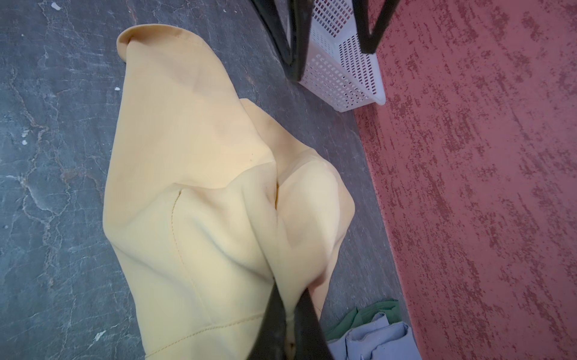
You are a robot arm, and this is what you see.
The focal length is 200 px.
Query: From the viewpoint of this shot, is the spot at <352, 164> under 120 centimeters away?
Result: yes
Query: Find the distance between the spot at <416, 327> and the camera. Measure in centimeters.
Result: 45.8 centimeters
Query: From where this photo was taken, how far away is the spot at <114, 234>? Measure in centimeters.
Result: 17.5 centimeters
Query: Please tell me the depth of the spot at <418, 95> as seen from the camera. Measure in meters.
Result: 0.493 meters
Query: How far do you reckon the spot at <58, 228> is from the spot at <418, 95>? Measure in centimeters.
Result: 65.1 centimeters
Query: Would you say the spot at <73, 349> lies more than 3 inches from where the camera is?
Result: yes
